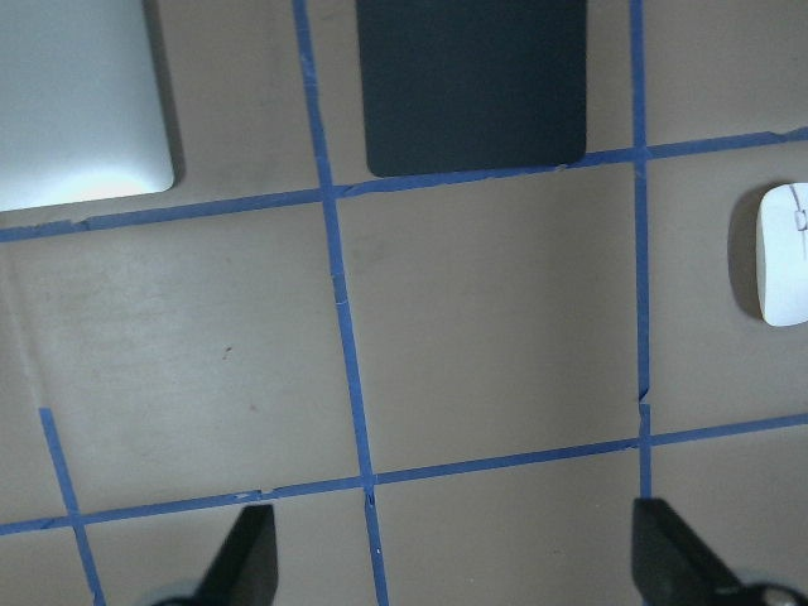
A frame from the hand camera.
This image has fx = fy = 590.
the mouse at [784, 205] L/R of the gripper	Right.
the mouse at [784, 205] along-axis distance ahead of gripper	29.6 cm.
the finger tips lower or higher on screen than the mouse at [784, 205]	Lower.
